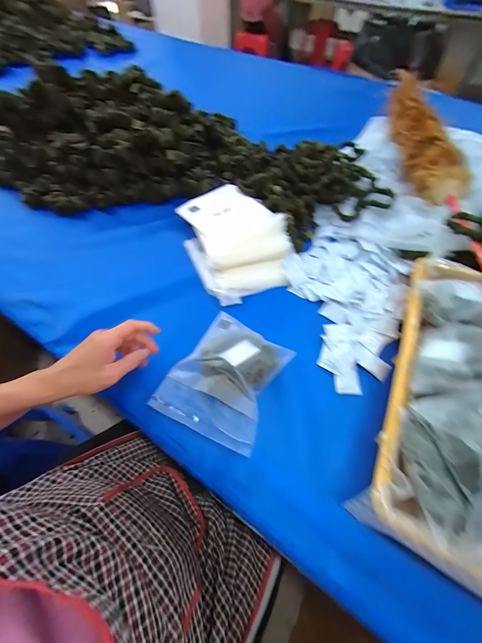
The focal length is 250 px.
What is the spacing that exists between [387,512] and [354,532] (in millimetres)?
54

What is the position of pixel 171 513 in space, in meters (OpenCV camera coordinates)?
(-0.107, 0.296, 0.380)

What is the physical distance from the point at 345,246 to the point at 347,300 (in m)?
0.15

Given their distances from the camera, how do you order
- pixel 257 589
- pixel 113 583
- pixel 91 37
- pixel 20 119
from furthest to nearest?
1. pixel 91 37
2. pixel 20 119
3. pixel 257 589
4. pixel 113 583

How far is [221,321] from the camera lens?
1.228ft

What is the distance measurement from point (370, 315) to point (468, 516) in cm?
26.3

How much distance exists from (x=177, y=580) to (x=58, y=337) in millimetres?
365

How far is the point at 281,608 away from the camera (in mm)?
780

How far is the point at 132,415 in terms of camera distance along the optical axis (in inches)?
12.90

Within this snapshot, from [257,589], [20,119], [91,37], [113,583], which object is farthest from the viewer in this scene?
[91,37]

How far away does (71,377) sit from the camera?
27.5cm

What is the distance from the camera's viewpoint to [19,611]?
18.0 centimetres

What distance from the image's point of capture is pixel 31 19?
3.784 ft

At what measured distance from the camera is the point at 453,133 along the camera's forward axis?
662 millimetres

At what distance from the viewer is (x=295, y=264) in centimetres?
45.8

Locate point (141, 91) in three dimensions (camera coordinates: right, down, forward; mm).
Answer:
(-247, -574, 618)

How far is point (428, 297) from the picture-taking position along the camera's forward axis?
36.3 cm

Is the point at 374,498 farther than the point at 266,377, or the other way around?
the point at 266,377

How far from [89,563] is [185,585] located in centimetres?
14.1

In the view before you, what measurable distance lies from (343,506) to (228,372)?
0.20 meters

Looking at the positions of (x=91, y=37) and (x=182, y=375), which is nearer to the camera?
(x=182, y=375)

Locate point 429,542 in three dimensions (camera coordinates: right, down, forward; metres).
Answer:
(0.180, 0.211, 0.236)

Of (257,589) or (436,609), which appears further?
(257,589)
